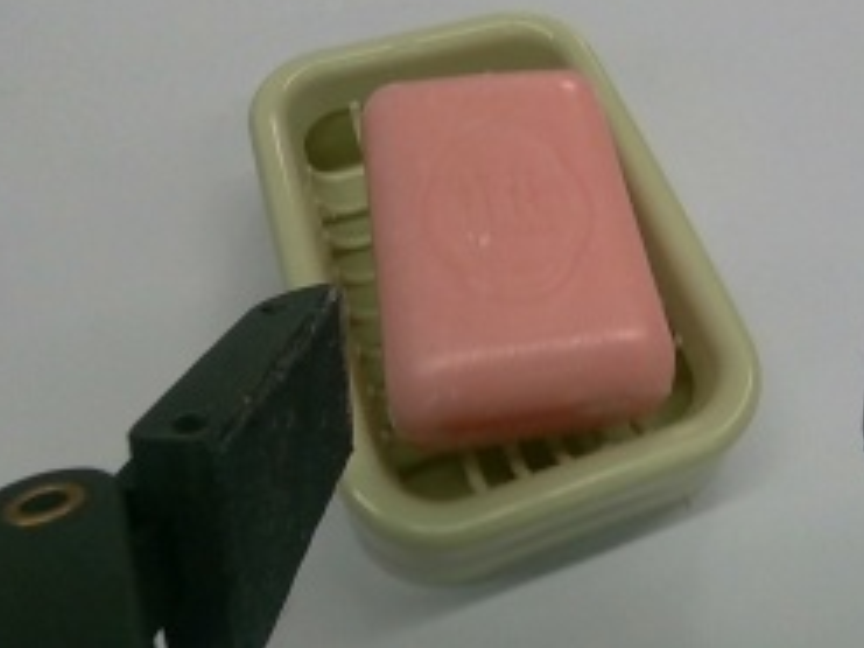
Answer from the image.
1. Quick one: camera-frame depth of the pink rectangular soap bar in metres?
About 0.140 m from the camera.
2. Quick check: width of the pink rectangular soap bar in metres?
About 0.049 m across.
